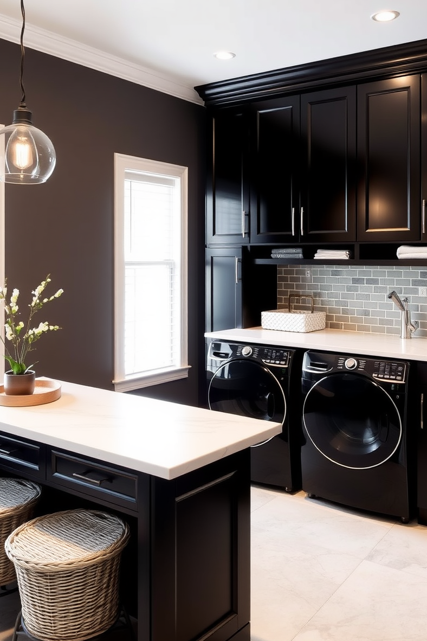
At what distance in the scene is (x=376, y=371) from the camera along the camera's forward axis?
3.35m

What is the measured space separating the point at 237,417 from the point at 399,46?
2.48 meters

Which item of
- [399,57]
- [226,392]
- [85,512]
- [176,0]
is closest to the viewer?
[85,512]

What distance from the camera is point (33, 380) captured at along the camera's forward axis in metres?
2.51

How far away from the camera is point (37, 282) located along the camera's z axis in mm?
3415

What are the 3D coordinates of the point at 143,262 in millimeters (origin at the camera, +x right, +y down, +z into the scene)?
(-491, -411, 4113)

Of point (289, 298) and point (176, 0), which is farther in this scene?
point (289, 298)

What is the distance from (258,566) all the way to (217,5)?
281 centimetres

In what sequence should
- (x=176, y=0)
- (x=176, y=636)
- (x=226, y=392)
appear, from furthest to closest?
(x=226, y=392), (x=176, y=0), (x=176, y=636)

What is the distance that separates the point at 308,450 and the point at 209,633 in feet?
5.77

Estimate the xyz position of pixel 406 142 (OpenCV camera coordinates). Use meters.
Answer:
(1.18, -1.09, 3.48)

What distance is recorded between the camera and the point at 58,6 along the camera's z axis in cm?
293

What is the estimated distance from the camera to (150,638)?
5.98ft

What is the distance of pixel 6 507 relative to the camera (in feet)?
7.55

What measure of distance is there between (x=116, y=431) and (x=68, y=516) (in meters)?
0.43

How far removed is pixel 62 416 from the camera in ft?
7.49

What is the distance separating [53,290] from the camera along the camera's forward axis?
3488 millimetres

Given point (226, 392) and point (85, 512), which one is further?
point (226, 392)

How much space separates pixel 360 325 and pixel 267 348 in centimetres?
81

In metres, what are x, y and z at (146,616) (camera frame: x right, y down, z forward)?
(-0.20, 0.89, 1.82)

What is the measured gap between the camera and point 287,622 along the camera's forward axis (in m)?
2.49

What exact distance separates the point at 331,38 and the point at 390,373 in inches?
77.5

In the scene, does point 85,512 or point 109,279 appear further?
point 109,279
